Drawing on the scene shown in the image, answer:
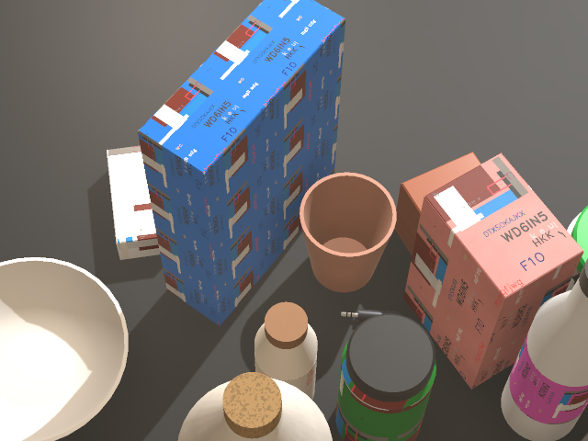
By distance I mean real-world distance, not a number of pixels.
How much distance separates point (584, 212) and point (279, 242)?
0.248m

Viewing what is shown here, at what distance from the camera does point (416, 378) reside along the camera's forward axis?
82.1 centimetres

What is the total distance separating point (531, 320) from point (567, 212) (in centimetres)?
17.1

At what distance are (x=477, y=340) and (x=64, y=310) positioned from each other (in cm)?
32.5

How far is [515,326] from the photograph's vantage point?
0.883 metres

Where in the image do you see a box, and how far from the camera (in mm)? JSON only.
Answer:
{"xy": [486, 266], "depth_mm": 823}

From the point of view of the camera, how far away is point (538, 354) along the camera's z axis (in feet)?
2.713

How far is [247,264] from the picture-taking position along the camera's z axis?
3.123 feet

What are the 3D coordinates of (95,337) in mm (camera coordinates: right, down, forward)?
(-156, 92, 961)

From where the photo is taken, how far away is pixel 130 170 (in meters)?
1.015

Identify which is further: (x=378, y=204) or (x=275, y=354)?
(x=378, y=204)

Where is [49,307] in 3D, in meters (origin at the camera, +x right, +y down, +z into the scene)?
(-0.194, 0.069, 0.975)

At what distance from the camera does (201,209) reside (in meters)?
0.822

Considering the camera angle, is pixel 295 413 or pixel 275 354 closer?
pixel 295 413

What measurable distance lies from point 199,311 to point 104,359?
86 mm

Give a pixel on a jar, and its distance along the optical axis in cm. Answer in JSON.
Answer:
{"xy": [385, 380], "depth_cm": 81.9}

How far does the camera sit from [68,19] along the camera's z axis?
1.128 metres

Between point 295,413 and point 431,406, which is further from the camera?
point 431,406

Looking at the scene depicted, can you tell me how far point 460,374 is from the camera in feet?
3.150
